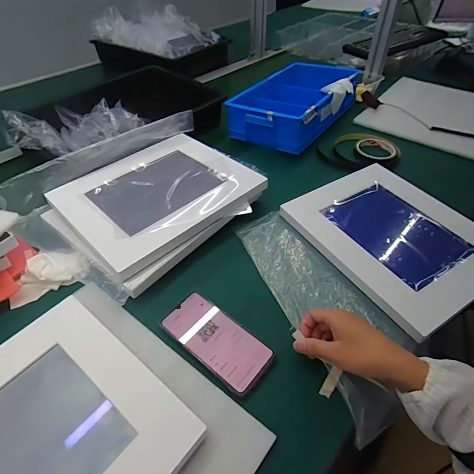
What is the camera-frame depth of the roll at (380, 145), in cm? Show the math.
Edges: (354, 144), (398, 154)
Physical size across the view ≈ 10.0 cm
Size in pixels = √((398 − 354)² + (154 − 144)²) = 45 px
Focal length ≈ 330 px
Depth = focal length × physical size ÷ size in pixels = 330 × 10.0 ÷ 45 = 73.3 cm
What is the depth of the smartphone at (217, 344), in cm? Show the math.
Edges: (179, 304), (261, 377)
Physical size across the view ≈ 14.4 cm
Size in pixels = √((261 − 179)² + (377 − 304)²) = 110 px
Depth = focal length × physical size ÷ size in pixels = 330 × 14.4 ÷ 110 = 43.2 cm
